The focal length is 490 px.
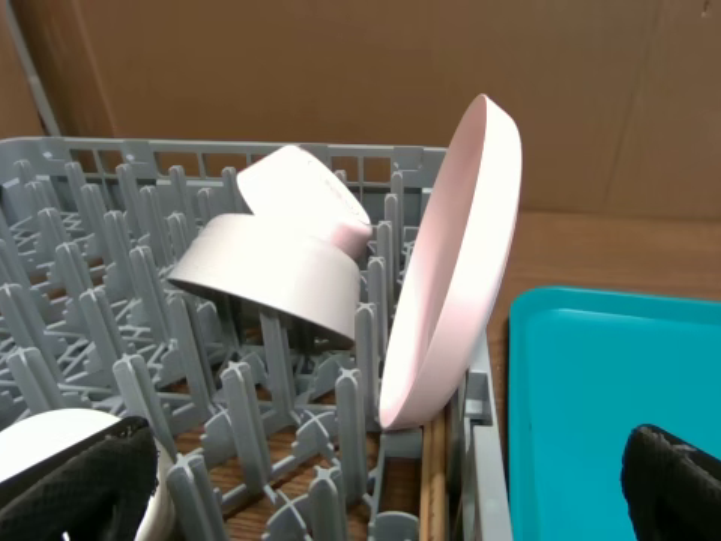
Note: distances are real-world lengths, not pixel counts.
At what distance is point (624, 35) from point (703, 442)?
0.40 meters

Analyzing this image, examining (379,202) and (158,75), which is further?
(158,75)

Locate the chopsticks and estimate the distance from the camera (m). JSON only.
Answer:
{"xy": [431, 481], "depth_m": 0.234}

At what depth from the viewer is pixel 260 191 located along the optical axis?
1.187 ft

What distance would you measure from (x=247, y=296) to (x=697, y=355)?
33.2cm

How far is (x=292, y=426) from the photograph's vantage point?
12.01 inches

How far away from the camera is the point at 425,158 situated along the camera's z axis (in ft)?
1.58

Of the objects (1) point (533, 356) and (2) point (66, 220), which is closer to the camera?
(1) point (533, 356)

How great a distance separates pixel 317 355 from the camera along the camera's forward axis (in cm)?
33.7

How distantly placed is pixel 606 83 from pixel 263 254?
44.2cm

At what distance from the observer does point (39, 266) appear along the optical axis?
0.46 meters

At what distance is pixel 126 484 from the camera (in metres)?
0.09

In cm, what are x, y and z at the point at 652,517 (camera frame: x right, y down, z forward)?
(5.2, 4.4, 8.2)

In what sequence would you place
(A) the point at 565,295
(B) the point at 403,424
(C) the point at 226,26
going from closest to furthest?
(B) the point at 403,424 < (A) the point at 565,295 < (C) the point at 226,26

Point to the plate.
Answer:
(451,256)

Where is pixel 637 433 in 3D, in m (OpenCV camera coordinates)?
(0.052, 0.031, 0.088)

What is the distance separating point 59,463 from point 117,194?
21.58 inches

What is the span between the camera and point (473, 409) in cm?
20.5

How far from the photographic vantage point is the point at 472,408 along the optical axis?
8.08 inches
